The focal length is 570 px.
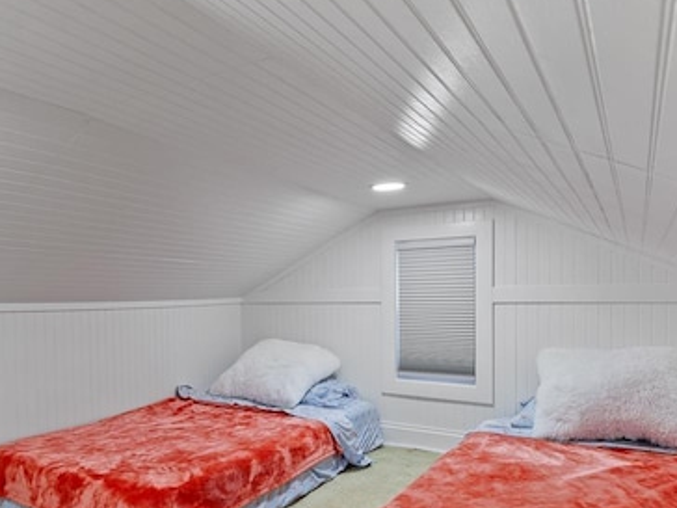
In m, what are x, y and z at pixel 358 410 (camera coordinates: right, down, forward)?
(0.11, 1.05, 3.86)

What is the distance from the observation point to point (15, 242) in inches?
93.5

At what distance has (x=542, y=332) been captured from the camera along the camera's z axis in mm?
3784

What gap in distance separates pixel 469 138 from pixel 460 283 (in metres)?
2.51

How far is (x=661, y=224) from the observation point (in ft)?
6.72

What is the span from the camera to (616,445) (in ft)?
9.49

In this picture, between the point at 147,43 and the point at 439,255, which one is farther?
the point at 439,255

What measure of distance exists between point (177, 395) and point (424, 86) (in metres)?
3.29

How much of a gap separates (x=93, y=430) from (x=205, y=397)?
3.42ft

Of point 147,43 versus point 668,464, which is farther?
point 668,464

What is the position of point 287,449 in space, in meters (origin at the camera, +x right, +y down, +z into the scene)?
(-0.28, 1.03, 2.96)

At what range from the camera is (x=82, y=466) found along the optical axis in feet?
7.70

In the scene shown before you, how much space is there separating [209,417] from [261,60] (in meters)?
2.42

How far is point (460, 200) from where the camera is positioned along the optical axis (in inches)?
156

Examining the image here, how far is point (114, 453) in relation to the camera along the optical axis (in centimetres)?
258

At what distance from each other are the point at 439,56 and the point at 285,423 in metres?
2.69

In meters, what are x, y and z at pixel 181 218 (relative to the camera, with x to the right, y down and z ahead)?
(-0.85, -0.19, 2.97)

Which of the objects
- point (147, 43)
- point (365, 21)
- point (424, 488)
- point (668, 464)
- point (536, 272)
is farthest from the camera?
point (536, 272)

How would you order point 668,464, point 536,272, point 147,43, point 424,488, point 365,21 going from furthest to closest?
point 536,272, point 668,464, point 424,488, point 147,43, point 365,21

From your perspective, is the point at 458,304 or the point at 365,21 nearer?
the point at 365,21

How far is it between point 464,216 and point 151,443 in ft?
8.13

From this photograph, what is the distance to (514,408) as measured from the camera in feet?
12.6

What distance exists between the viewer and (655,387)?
9.77 feet
